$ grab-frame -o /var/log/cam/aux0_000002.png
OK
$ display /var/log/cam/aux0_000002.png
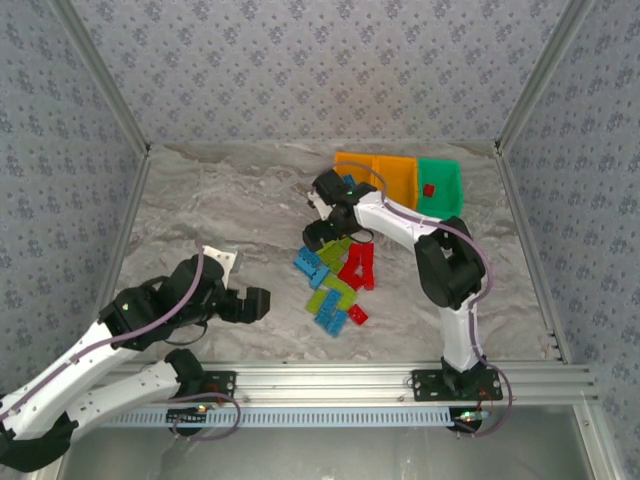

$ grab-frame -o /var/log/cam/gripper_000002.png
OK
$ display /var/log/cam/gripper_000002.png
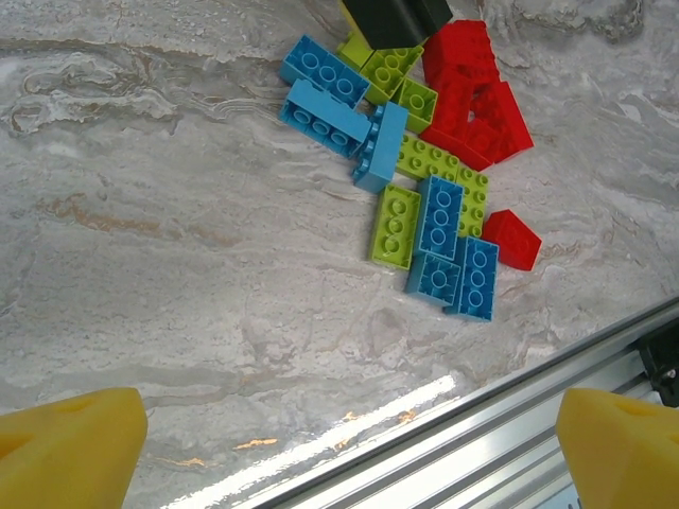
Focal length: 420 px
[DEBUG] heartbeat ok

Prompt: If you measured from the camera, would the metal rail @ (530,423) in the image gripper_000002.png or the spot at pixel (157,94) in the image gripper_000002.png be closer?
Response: The spot at pixel (157,94) in the image gripper_000002.png.

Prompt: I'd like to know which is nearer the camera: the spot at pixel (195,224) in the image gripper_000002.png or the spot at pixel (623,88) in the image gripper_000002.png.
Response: The spot at pixel (195,224) in the image gripper_000002.png.

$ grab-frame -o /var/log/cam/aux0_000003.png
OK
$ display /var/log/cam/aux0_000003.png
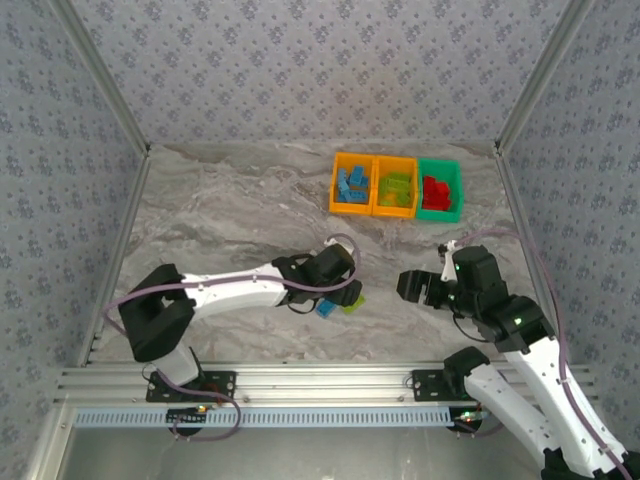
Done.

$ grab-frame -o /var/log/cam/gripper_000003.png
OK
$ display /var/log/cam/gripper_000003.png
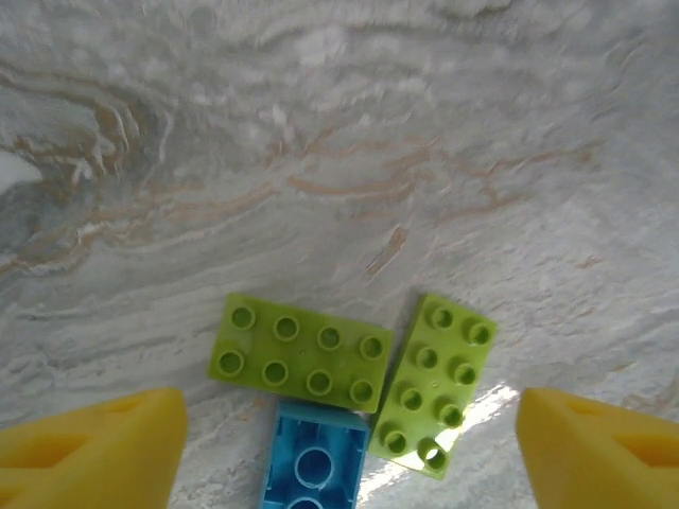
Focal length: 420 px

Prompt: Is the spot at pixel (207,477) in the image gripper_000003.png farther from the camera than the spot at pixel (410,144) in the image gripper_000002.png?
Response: Nope.

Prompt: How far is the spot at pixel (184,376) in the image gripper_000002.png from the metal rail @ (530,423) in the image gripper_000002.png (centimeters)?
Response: 28.1 cm.

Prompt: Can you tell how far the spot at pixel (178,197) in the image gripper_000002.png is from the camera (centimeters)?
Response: 28.6 cm.

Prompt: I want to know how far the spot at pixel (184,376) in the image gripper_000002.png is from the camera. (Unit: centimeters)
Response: 26.7 cm.

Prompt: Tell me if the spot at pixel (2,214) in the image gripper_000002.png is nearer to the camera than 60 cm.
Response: Yep.

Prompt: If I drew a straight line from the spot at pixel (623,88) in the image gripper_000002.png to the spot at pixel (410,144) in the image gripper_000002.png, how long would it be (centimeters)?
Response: 30.6 cm.

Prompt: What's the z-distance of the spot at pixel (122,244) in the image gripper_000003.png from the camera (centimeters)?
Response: 15.7 cm.

